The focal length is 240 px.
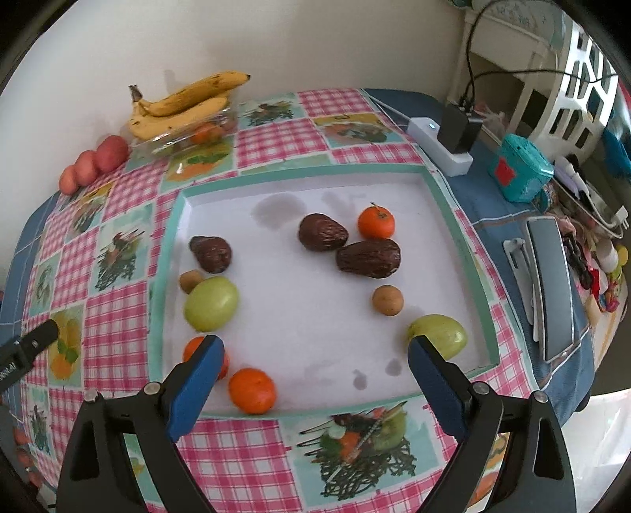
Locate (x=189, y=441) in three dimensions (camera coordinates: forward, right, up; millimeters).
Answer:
(152, -109, -149)

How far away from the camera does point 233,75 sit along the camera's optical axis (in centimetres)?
26.8

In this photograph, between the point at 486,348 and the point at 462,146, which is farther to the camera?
the point at 462,146

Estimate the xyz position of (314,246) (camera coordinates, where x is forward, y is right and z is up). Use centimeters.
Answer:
(21.2, 0.0, 2.2)

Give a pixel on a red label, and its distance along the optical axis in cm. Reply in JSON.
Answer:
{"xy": [504, 171], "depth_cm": 25.2}

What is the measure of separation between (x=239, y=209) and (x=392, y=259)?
0.560 ft

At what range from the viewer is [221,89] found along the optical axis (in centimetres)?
28.1

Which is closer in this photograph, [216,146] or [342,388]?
[342,388]

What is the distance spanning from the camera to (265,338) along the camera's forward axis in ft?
0.633

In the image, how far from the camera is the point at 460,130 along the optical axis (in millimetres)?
229

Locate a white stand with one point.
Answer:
(549, 283)

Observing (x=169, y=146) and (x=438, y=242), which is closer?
(x=438, y=242)

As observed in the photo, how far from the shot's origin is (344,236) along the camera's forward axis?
0.699 feet

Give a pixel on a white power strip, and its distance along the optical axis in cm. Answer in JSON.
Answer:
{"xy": [440, 152], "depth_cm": 27.7}

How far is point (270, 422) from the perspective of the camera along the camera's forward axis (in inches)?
6.49

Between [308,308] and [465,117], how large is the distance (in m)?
0.293

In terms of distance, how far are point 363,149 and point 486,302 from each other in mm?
237

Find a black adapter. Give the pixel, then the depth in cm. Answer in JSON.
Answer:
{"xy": [459, 127], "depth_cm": 22.9}

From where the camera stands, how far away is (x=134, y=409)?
0.052 metres

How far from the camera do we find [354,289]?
21.0cm

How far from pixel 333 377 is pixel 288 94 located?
1.607ft

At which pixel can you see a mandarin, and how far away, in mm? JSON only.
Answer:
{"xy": [252, 390], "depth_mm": 150}

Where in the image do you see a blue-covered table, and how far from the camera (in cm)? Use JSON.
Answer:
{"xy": [485, 205], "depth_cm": 25.6}
